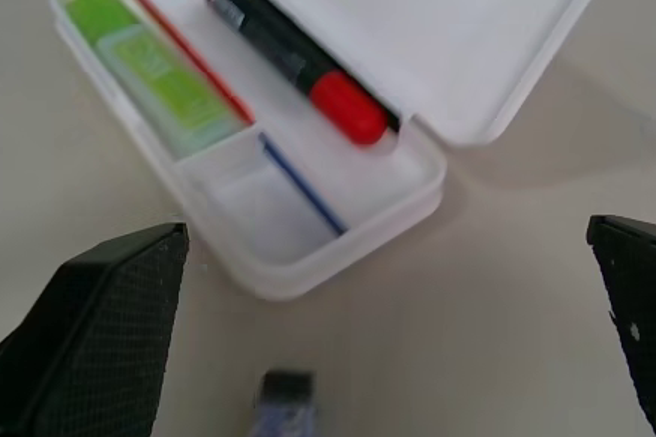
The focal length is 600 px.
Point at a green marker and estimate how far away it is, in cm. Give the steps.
Pixel: (189, 116)
Endpoints: (126, 90), (172, 52)
Size in pixels = √((172 - 126)² + (90 - 52)²) = 60 px
Physical size ≈ 2.7 cm
Distance from the camera = focal length · physical size / size in pixels = 600 · 2.7 / 60 = 27.0 cm
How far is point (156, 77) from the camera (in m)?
0.26
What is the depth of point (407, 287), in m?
0.22
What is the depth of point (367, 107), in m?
0.25
